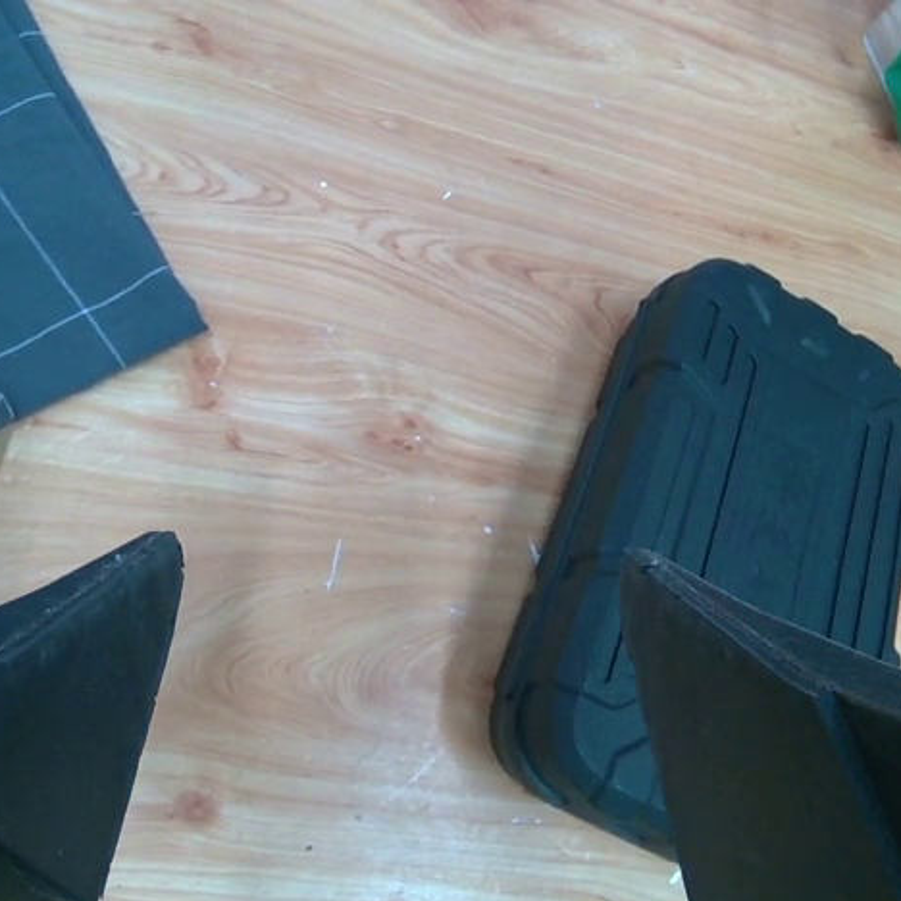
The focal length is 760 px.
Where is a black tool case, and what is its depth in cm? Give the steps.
Position in the image: (749, 451)
Opposite edges: (560, 506), (893, 628)
Size in pixels = sqrt((893 - 560)^2 + (628 - 506)^2) = 355 px
Physical size: about 14.1 cm
Distance = focal length * physical size / size in pixels = 760 * 14.1 / 355 = 30.2 cm
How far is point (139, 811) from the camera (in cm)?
26.4
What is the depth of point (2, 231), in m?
0.300
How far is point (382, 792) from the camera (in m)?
0.289
